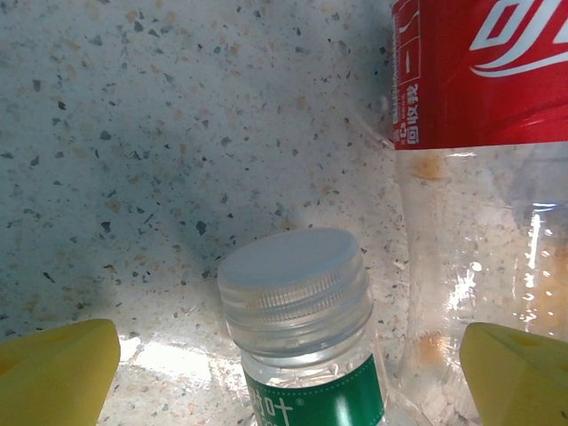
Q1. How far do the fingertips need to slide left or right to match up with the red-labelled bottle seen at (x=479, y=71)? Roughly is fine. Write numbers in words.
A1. Two inches right.

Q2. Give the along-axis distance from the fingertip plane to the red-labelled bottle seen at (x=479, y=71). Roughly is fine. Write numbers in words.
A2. One inch.

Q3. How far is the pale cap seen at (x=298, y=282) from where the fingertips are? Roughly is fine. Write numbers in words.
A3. One inch.

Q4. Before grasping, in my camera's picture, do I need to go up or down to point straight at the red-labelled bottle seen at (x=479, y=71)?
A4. Up.

